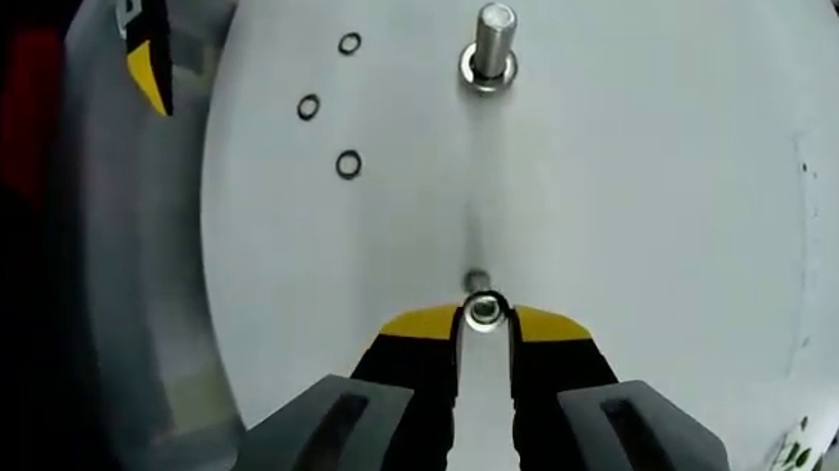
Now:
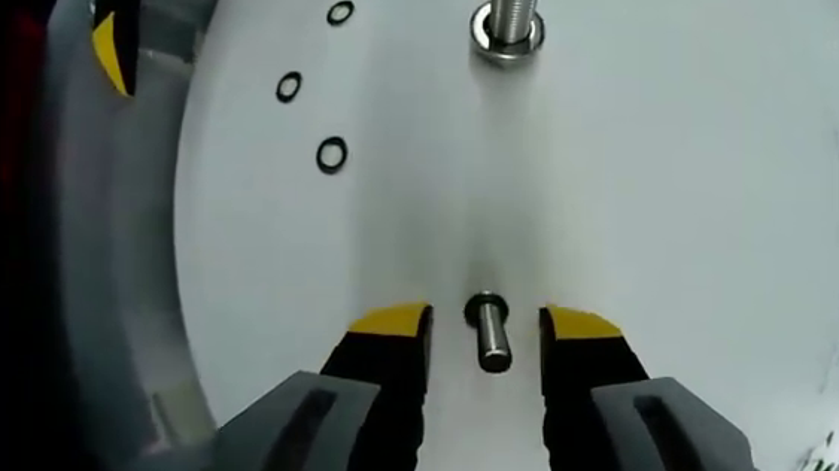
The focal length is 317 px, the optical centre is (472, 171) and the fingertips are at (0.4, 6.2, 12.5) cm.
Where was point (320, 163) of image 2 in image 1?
[339, 171]
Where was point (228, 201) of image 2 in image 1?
[254, 204]
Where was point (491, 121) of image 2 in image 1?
[477, 141]
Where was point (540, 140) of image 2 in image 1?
[515, 155]
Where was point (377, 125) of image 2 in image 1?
[385, 143]
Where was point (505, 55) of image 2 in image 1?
[486, 88]
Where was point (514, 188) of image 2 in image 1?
[496, 196]
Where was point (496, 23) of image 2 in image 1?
[479, 62]
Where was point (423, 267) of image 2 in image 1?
[423, 271]
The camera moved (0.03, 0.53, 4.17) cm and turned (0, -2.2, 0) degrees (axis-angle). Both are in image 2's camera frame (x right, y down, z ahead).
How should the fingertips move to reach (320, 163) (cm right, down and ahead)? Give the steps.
Match in image 1: (339, 171)
Lens distortion: small
With the camera's turn undone = (339, 171) rotated by (0, 2.2, 0) degrees = (353, 171)
Parallax in x = 353 - 320 = 33 px
Pixels from centre = 353 - 472 = -119 px
Depth = (focal length * move right - pixels from centre * move ahead) / parallax = (317 * 0.03 - (-119) * 4.17) / 33 = (9.51 - (-496.23)) / 33 = 505.74 / 33 = 15.3 cm
Right of the camera ≈ -8.0 cm
Down from the camera ≈ -0.4 cm
Offset = (right, down, depth) - fingertips = (-8.0, -0.4, 15.3) - (0.4, 6.2, 12.5) = (-8.4, -6.6, 2.8) cm
Between the fingers? no
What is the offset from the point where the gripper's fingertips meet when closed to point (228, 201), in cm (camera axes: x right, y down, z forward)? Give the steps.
Match in image 1: (254, 204)
Lens distortion: too large to triangulate
Depth ≈ 14.7 cm
Right of the camera ≈ -14.5 cm
Down from the camera ≈ 1.8 cm
Offset = (right, down, depth) - fingertips = (-14.5, 1.8, 14.7) - (0.4, 6.2, 12.5) = (-14.9, -4.4, 2.2) cm
Between the fingers? no
